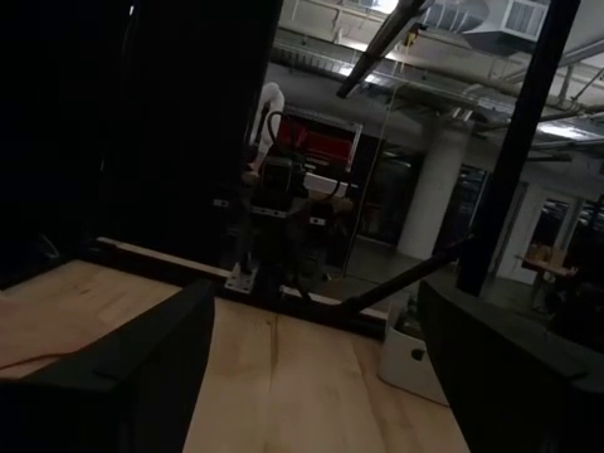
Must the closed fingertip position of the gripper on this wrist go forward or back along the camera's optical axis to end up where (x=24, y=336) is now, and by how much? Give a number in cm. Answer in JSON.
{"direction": "forward", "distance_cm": 28.8}

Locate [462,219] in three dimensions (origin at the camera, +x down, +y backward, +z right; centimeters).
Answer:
(-8.7, -526.0, 203.4)

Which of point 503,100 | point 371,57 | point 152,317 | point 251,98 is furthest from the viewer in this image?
point 503,100

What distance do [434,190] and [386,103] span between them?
4.140 ft

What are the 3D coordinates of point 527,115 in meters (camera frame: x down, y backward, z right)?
(-0.190, -0.711, 0.386)

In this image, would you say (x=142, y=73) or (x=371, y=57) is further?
(x=371, y=57)

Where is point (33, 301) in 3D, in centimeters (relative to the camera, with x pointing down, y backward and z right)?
(9.9, -52.0, -35.6)

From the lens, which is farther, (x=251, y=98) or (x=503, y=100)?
(x=503, y=100)

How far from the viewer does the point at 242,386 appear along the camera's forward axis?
467 millimetres

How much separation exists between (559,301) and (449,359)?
4927 mm

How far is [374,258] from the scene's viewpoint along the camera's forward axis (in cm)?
501.6

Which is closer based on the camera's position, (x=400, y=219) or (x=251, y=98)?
(x=251, y=98)

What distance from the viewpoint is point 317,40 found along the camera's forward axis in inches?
190.45

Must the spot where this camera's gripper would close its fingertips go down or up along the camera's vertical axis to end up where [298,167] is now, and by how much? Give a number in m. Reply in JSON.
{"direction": "up", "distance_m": 0.110}

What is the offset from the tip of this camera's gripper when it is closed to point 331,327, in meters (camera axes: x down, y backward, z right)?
(0.164, -0.631, 0.048)

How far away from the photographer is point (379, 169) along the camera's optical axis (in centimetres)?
527.6

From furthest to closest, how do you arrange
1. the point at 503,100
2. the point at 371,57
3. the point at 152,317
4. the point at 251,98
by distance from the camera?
the point at 503,100 → the point at 371,57 → the point at 251,98 → the point at 152,317

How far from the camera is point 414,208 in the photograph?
5.29m

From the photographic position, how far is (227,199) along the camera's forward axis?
0.62 metres

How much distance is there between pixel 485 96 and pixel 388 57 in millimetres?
1351

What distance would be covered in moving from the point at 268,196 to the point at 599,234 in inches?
205.64

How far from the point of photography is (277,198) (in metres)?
0.62

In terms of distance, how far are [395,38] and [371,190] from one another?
2073mm

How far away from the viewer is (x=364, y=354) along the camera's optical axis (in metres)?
0.66

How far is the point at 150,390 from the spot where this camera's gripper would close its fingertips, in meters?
0.06

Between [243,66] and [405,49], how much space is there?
3.85 meters

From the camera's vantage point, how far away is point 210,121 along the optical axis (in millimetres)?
1441
